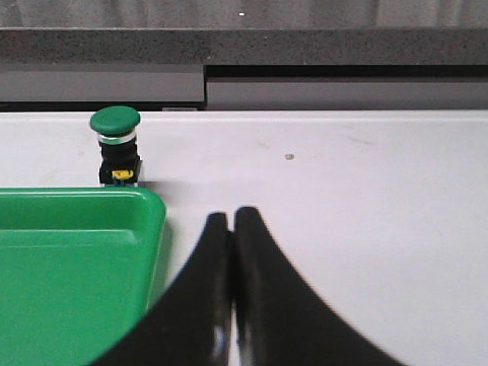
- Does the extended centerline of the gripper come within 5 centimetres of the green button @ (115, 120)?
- No
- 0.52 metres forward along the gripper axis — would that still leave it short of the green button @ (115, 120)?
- No
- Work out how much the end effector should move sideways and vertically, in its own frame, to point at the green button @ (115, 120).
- Left 9.2 centimetres, then down 7.0 centimetres
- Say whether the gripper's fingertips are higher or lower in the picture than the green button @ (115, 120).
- Lower
